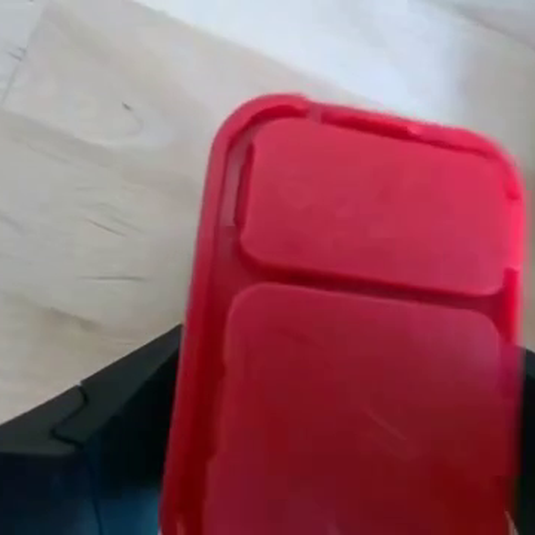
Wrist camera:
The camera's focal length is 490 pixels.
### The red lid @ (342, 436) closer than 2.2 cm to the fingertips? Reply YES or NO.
NO

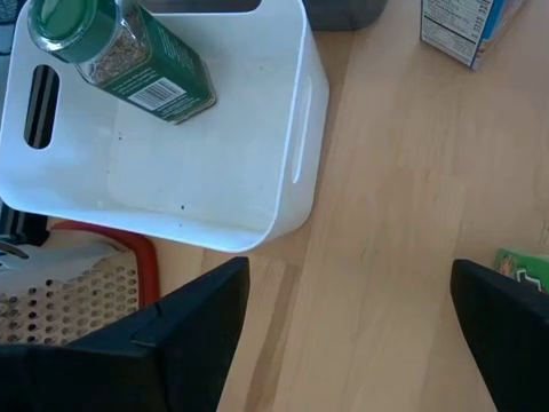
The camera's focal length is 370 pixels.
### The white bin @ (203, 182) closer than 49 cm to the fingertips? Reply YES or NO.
YES

